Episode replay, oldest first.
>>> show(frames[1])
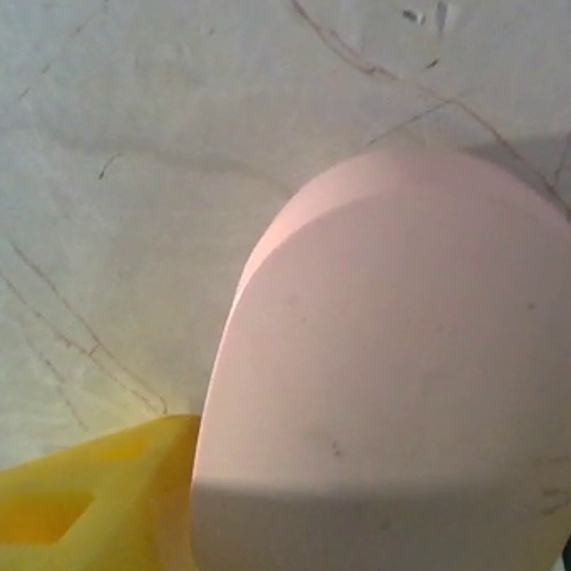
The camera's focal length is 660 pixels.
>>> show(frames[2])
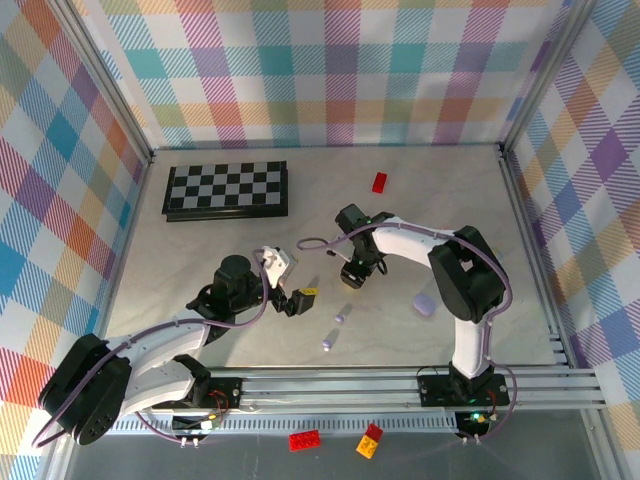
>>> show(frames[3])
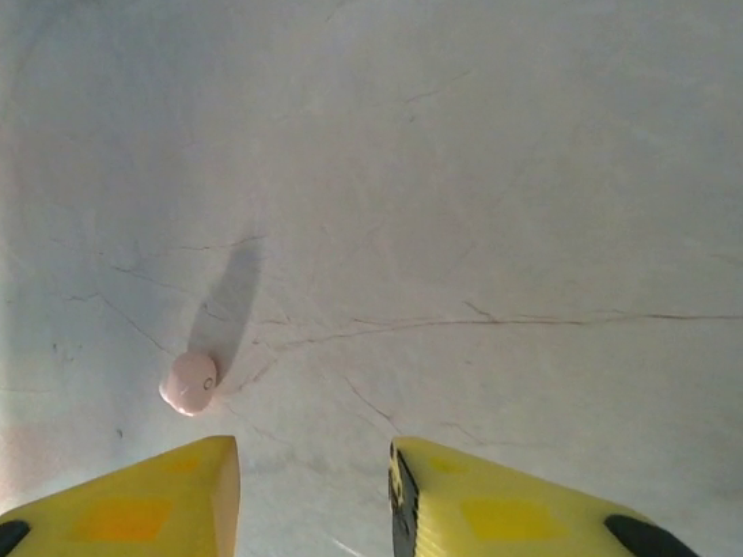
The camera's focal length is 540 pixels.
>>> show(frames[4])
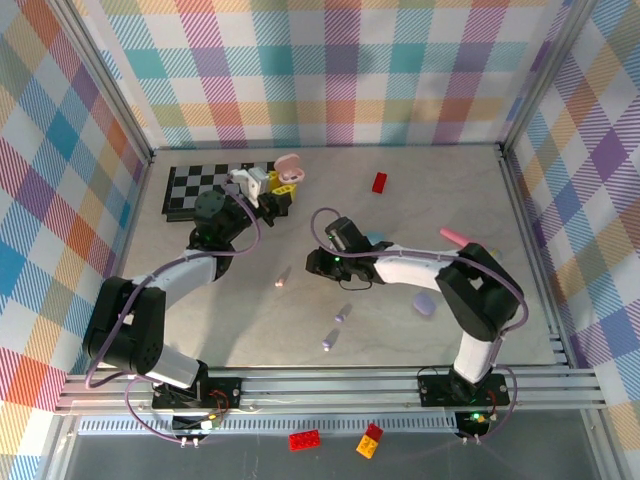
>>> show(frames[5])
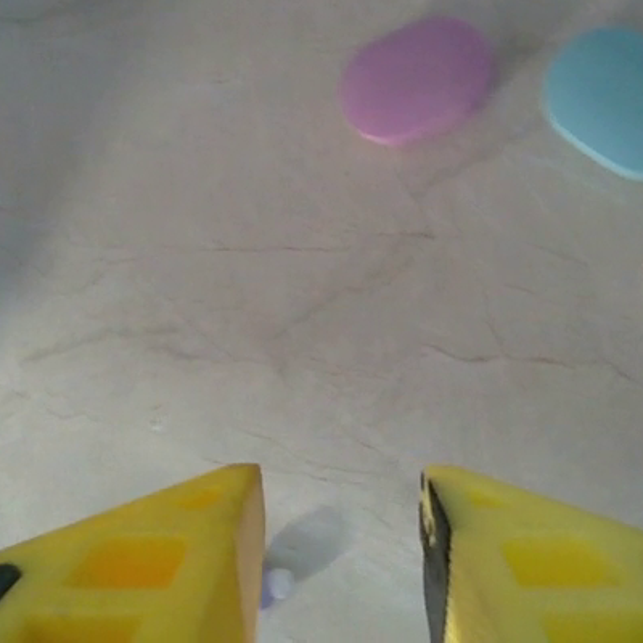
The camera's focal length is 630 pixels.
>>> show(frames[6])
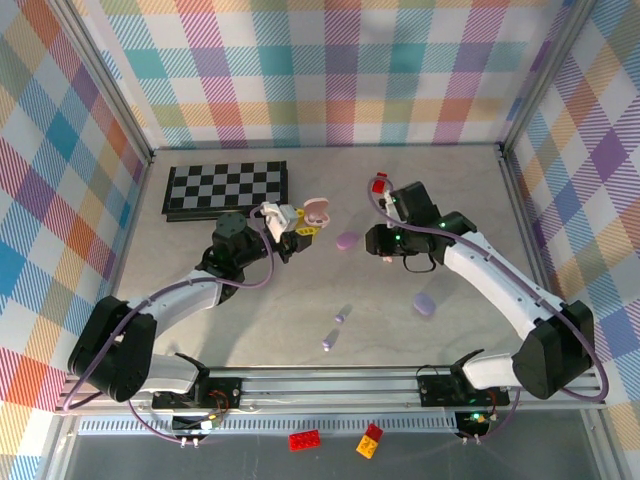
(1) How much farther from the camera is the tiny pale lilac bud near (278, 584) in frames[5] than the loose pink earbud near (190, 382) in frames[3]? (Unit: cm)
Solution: 10.2 centimeters
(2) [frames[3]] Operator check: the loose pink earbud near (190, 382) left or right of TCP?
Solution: Left
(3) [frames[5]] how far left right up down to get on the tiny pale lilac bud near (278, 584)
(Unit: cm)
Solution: Left 2.5 centimeters; down 17.6 centimeters
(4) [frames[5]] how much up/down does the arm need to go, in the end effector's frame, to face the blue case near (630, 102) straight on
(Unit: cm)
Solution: Up 2.7 centimeters
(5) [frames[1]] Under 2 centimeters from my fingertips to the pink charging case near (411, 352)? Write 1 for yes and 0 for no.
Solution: 0
